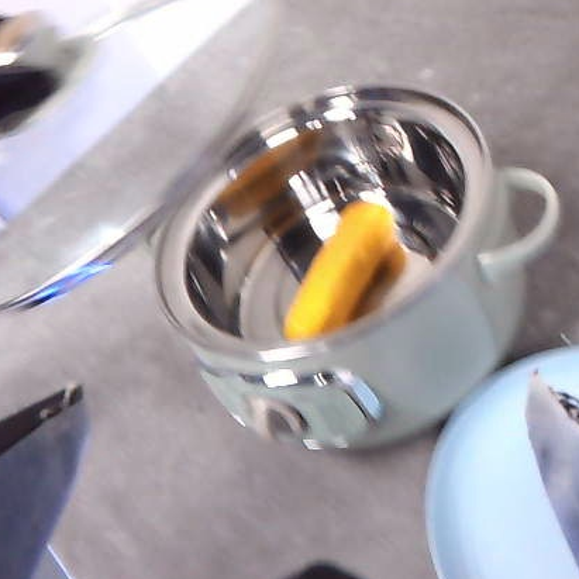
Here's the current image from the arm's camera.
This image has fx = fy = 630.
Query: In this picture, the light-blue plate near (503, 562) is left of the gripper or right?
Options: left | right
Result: right
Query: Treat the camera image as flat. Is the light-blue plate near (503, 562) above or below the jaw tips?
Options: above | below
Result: below
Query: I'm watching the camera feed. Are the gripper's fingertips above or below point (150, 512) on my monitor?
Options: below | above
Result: above
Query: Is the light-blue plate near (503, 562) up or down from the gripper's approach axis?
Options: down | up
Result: down
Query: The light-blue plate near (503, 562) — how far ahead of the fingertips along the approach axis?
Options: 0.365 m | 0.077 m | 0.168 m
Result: 0.168 m
